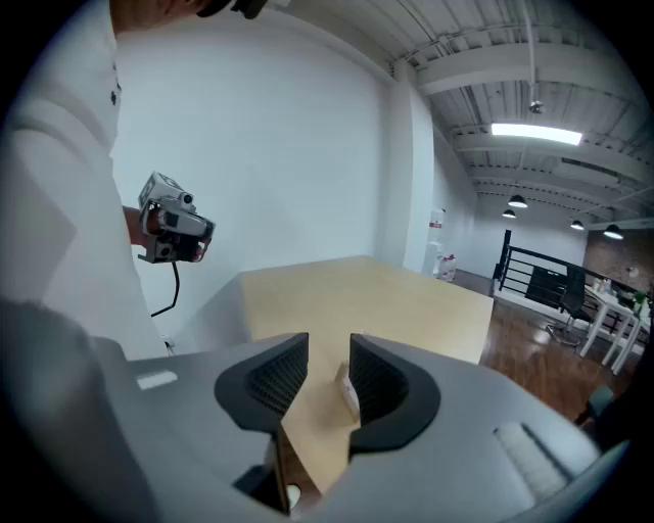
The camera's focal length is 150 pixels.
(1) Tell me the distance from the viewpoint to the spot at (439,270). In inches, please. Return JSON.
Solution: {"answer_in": 95.1}
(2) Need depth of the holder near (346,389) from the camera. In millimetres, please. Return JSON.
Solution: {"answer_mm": 250}
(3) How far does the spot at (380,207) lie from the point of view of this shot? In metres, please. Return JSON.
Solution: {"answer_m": 1.378}
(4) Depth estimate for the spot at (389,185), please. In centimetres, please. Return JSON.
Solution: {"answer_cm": 137.0}
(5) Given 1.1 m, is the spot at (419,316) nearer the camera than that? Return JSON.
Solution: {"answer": true}
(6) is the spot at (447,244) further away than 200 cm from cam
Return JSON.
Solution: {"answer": true}
